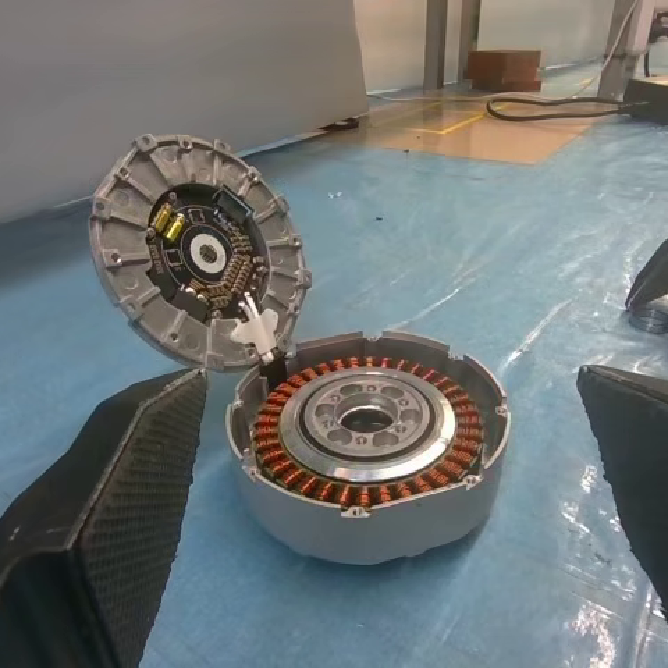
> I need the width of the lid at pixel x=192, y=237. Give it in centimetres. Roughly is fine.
9
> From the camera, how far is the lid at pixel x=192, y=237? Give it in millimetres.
208
